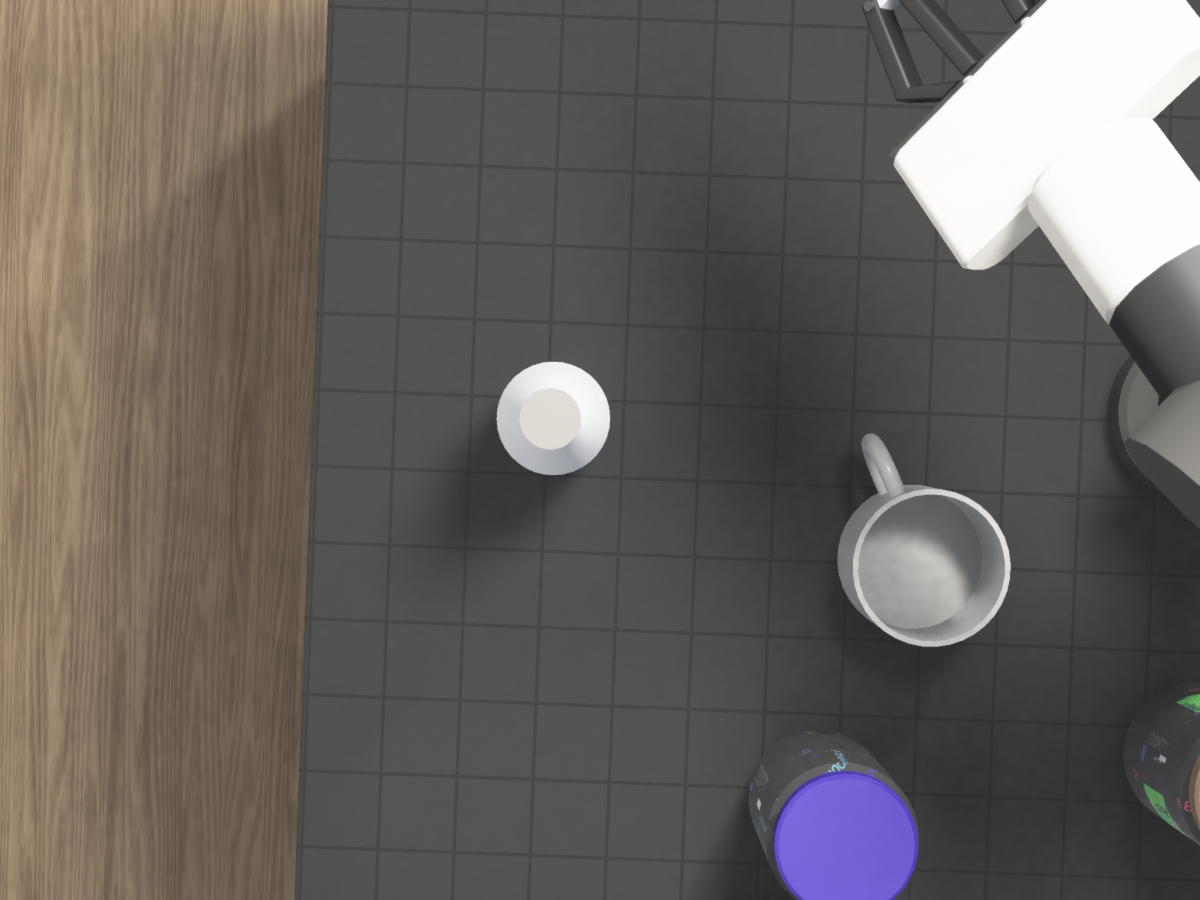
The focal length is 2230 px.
From the look of it, the bottle seen at (553, 418) is 1.09 metres from the camera.
From the look of it, the jar seen at (832, 819) is 1.17 metres from the camera.
From the look of it, the spot at pixel (902, 603) is 1.32 metres from the camera.
From the look of it, the spot at pixel (909, 751) is 1.32 metres from the camera.
From the look of it, the mug seen at (921, 558) is 1.32 metres from the camera.
From the look of it, the spot at pixel (1129, 91) is 0.86 metres from the camera.
